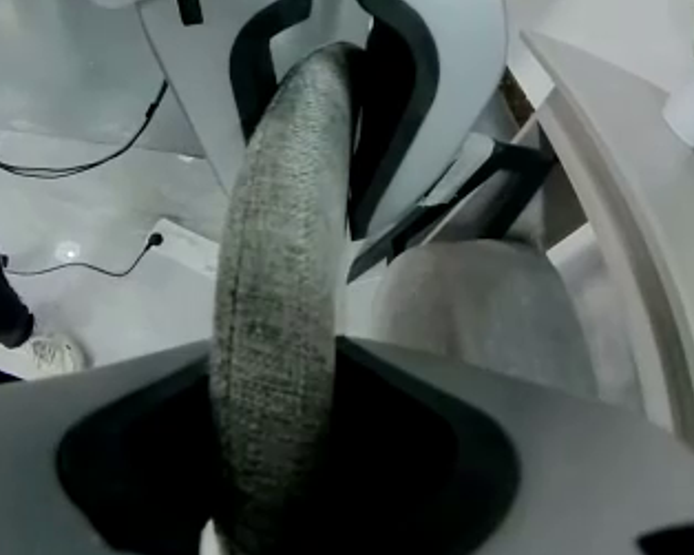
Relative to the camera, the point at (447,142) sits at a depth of nine centimetres.
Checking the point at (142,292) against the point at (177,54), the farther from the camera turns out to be the point at (142,292).
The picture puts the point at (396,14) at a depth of seven centimetres.
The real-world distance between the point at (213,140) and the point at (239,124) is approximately one centimetre.
